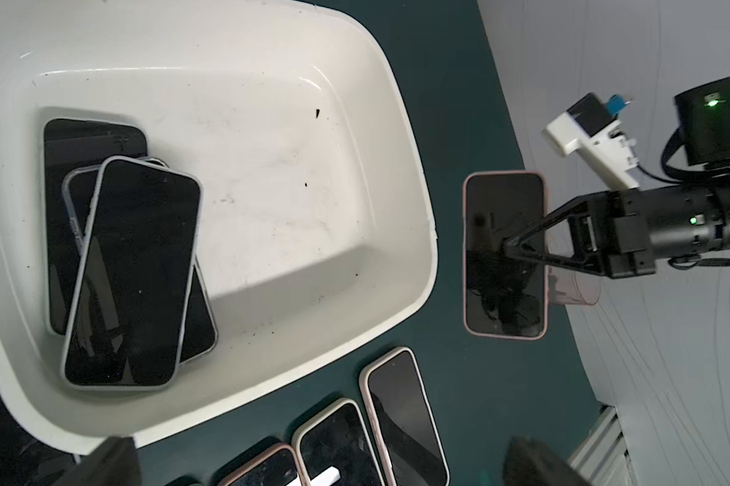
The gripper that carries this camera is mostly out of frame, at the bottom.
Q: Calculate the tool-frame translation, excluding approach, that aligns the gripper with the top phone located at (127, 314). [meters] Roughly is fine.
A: Move the gripper 0.13 meters left and 0.08 meters down.
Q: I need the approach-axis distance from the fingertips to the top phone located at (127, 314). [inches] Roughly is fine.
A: It's 6 inches.
